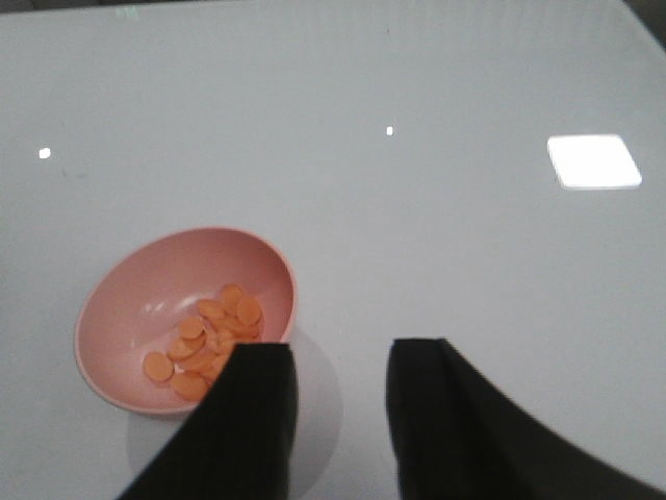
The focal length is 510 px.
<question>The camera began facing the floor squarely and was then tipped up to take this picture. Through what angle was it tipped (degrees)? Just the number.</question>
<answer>41</answer>
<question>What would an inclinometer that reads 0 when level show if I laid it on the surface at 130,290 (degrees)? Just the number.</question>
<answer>72</answer>
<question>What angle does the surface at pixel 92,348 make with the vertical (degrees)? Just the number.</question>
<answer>16</answer>
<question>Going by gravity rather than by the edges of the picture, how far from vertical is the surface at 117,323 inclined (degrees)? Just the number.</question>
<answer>21</answer>
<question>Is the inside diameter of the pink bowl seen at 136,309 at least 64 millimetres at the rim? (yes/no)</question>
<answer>yes</answer>
